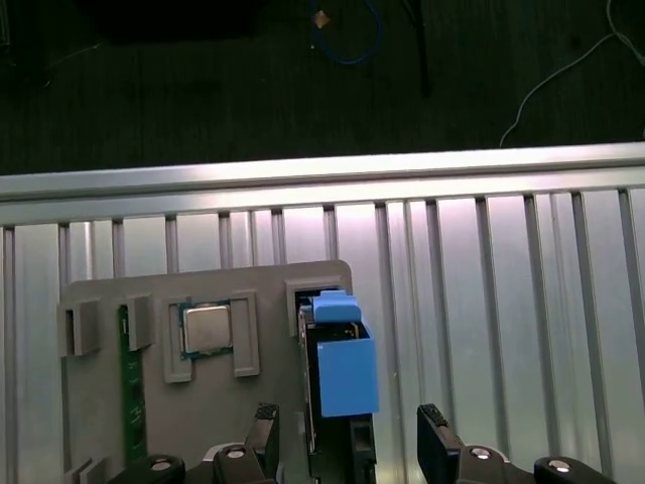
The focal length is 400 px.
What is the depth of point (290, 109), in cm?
112.8
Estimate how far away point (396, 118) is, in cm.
114.9
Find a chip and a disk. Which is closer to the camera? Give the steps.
Chip: pixel (206, 328), depth ~ 27.6 cm
Disk: pixel (342, 378), depth ~ 13.9 cm
Comparison: 13.9 < 27.6
Answer: disk
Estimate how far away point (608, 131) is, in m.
1.201
